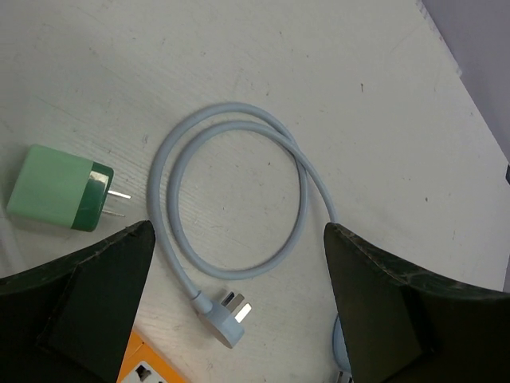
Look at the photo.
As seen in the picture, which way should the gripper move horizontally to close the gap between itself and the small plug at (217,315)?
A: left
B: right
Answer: A
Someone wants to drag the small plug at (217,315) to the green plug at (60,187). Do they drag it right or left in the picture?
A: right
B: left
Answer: B
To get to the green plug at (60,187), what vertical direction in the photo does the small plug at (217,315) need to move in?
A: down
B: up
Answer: B
